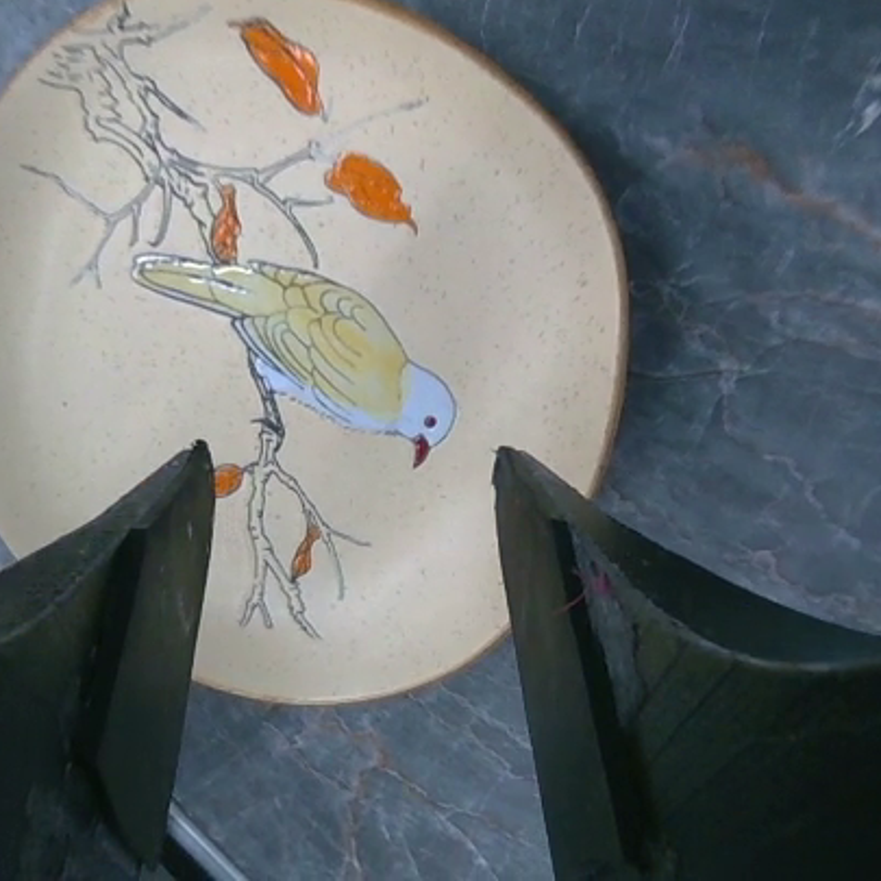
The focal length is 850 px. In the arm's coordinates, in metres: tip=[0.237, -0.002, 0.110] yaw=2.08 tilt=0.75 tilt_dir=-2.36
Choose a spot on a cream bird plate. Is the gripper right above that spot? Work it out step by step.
Cream bird plate: pixel (264, 222)
Spot straight below the gripper: (434, 389)
Gap right in the picture ≈ -0.049 m
Gap up in the picture ≈ 0.046 m
Picture right, in the arm's axes = (cos(yaw), sin(yaw)) = (cos(2.08), sin(2.08)) = (-0.487, 0.873)
Picture up, in the arm's axes = (-sin(yaw), cos(yaw)) = (-0.873, -0.487)
Move = gap right × picture right + gap up × picture up = -0.049 × (-0.487, 0.873) + 0.046 × (-0.873, -0.487) = (-0.016, -0.065) m
Target = tip + move = (0.237, -0.002) + (-0.016, -0.065) = (0.221, -0.067) m
Length of the move = √((-0.016)² + (-0.065)²) = 0.067 m
Lined up (within 0.02 m)? 0.067 ≥ 0.02, so no
